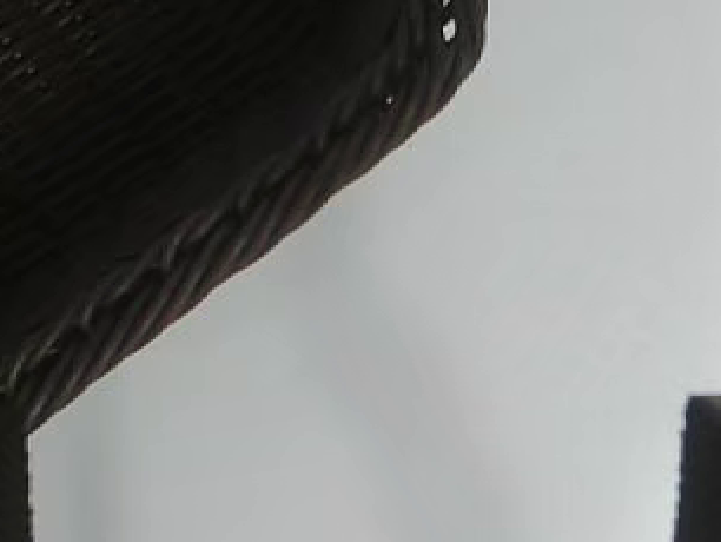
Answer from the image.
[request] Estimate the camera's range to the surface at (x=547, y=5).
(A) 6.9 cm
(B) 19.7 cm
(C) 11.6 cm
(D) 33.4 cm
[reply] (D)
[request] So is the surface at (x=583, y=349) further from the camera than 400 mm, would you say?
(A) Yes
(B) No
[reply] (B)
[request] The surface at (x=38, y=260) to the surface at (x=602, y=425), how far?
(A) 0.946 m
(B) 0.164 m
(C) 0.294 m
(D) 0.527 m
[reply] (B)
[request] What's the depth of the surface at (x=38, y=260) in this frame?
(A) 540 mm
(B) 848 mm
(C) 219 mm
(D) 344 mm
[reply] (D)
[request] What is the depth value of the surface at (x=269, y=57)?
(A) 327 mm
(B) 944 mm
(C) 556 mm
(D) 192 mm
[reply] (A)
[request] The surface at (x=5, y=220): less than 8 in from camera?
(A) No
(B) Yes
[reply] (A)
